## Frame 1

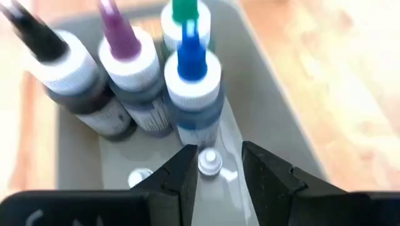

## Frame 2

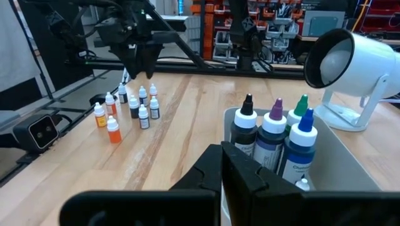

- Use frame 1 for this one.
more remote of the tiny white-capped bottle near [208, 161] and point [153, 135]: point [153, 135]
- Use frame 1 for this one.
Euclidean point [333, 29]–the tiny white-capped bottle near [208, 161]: 0.235 meters
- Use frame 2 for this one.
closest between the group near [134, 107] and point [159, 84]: the group near [134, 107]
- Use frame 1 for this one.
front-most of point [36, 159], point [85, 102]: point [85, 102]
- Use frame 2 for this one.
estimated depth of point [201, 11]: 2.353 meters
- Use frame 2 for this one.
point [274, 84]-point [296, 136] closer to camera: point [296, 136]
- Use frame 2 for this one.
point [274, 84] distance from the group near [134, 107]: 0.423 meters
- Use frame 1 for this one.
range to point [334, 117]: 0.194 meters
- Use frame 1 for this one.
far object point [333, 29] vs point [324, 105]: point [333, 29]
